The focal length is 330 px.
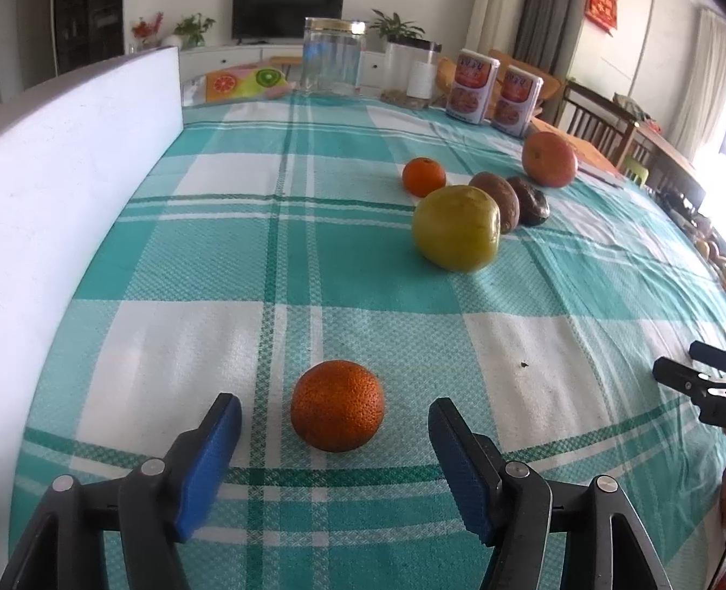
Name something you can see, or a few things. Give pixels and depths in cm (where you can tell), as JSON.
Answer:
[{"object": "yellow-green apple", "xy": [457, 227], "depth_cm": 16.3}, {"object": "white foam board", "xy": [12, 227]}, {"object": "dark round fruit", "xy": [530, 200], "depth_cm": 24.3}, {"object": "red apple", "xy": [550, 160], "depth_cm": 30.5}, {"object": "small orange tangerine", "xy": [337, 414], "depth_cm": 10.0}]

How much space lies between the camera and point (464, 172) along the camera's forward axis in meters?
0.306

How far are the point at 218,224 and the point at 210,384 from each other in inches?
4.28

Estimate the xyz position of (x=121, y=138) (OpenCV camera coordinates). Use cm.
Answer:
(-16.2, -11.2, 16.7)

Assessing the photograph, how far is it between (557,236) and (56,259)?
0.356 metres

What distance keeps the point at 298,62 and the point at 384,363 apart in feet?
8.337

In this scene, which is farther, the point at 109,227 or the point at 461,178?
the point at 461,178

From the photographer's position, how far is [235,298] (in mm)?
150

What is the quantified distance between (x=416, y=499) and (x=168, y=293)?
0.476ft

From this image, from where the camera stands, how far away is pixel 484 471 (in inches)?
2.91

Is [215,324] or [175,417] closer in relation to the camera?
[175,417]

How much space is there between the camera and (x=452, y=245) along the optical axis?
16.7 centimetres

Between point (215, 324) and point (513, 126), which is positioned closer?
point (215, 324)

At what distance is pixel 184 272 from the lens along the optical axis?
0.517ft

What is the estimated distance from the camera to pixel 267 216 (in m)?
0.201

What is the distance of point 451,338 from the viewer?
15.8 cm

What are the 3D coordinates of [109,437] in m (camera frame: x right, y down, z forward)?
(-0.097, 0.054, 0.092)

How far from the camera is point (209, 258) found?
16.8cm
